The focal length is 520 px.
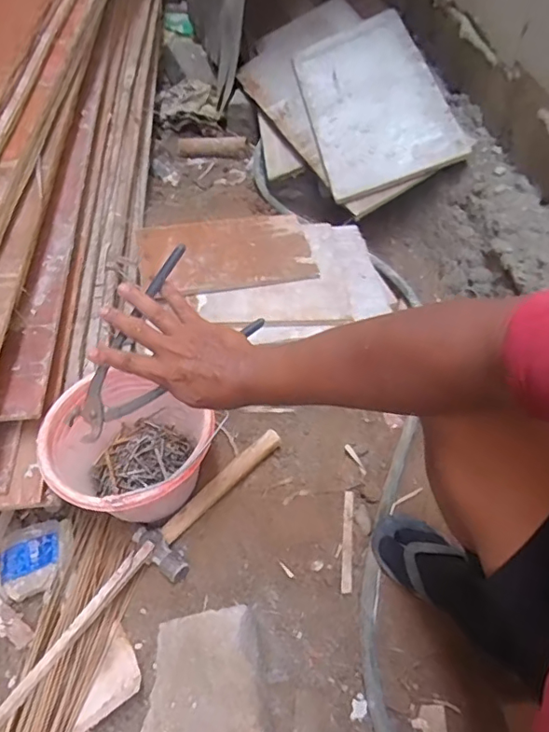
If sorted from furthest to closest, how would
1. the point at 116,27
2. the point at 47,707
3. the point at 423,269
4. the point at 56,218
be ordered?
the point at 116,27 → the point at 423,269 → the point at 56,218 → the point at 47,707

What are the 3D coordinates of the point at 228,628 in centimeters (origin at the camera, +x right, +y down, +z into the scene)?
(-5.8, 33.5, 66.3)

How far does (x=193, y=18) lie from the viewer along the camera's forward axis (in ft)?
7.401

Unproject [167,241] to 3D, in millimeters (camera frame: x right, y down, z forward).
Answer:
(-204, -236, 1003)

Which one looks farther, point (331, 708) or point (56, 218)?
point (56, 218)

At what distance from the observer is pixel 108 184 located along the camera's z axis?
123.6 cm

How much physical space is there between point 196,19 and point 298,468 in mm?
2097

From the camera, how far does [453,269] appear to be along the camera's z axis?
1.204m

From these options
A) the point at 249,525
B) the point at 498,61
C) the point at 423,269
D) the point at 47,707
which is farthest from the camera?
the point at 423,269

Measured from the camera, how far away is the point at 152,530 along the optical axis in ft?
2.713

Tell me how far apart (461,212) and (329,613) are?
2.964 feet

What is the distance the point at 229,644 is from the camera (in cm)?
65.0

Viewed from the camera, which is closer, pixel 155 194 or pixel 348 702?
pixel 348 702

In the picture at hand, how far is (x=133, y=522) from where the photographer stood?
84.2 centimetres

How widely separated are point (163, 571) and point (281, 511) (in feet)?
0.688

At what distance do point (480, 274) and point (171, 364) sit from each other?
87.8cm

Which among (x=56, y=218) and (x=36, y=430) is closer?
(x=36, y=430)

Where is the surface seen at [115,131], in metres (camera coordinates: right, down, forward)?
(-0.414, -0.610, 1.371)

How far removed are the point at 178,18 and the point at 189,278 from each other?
75.24 inches

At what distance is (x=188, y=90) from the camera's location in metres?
2.002

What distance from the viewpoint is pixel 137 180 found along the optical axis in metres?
1.407

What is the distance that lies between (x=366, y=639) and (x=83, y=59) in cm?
136.5

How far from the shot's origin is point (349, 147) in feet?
4.294
